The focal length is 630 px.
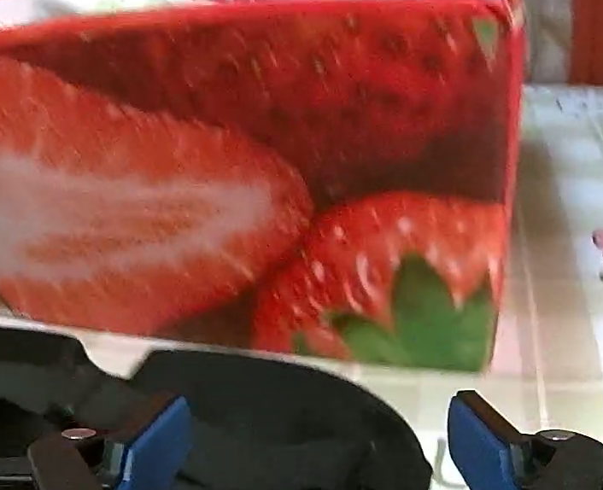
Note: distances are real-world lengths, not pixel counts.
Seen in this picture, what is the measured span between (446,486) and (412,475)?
0.013 m

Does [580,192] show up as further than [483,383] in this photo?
Yes

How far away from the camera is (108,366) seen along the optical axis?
243 millimetres

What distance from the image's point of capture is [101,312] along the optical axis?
0.251 meters

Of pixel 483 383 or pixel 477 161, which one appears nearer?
pixel 477 161

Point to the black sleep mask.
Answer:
(196, 425)

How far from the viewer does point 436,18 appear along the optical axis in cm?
15.7

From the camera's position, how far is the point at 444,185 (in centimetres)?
18.5

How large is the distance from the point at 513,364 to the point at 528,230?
0.100 meters

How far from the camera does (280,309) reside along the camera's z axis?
8.87 inches

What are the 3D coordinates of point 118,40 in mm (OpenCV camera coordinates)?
(-57, -63, 185)

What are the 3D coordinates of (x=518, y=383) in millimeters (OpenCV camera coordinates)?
(77, 49, 214)

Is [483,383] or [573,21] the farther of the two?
[573,21]

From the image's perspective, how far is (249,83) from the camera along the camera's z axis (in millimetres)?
182

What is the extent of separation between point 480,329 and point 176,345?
11.8 centimetres

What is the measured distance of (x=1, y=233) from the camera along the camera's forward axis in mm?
243

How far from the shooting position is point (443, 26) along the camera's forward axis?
15.8 cm

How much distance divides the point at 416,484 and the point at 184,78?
5.28 inches
